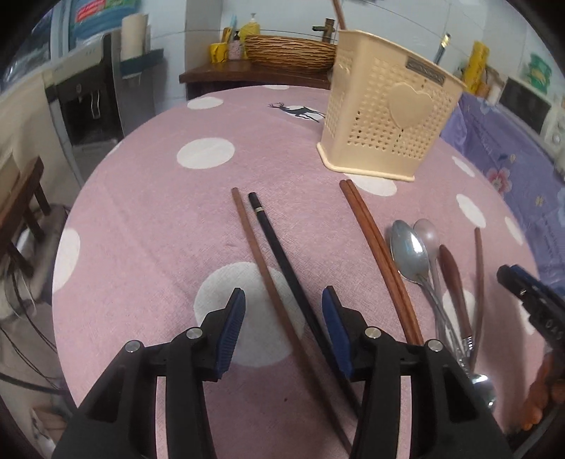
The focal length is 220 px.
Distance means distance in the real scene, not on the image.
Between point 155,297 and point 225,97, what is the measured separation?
1.287 ft

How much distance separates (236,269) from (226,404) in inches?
3.46

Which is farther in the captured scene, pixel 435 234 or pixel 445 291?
pixel 435 234

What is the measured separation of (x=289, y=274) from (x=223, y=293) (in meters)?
0.05

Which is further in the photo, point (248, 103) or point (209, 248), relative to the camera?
point (248, 103)

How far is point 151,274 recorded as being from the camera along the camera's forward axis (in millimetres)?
132

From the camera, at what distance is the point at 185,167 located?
0.672 feet

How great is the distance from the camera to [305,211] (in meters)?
0.18

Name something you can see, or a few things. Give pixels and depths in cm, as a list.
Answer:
- brown chopstick (263,268): 14.7 cm
- metal spoon (410,251): 15.3 cm
- paler spoon (427,237): 17.0 cm
- cream utensil holder (385,117): 17.3 cm
- wood-handled utensil (454,279): 15.0 cm
- black chopstick (283,261): 15.1 cm

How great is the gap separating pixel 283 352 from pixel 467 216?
303 mm

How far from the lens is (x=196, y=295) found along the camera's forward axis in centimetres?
12.9

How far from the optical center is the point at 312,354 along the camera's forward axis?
0.12 metres

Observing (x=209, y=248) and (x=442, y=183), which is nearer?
(x=209, y=248)

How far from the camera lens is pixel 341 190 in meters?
0.21

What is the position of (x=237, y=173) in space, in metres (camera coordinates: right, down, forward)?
(-0.045, -0.063, 0.206)

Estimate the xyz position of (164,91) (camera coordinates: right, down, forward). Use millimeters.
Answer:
(-492, -604, 650)

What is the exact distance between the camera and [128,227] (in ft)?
0.50

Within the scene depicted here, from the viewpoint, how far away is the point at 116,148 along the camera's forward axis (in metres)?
0.23
